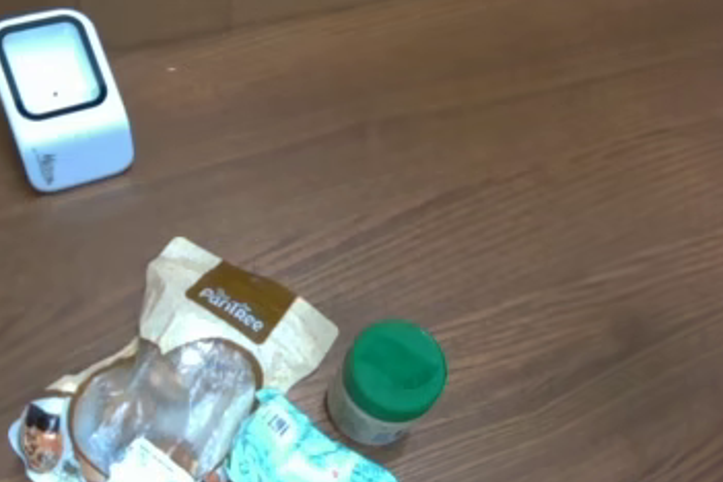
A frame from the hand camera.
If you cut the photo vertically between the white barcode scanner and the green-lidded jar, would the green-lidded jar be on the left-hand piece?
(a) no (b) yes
(a)
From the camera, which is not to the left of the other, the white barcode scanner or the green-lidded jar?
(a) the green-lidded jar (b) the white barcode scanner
(a)
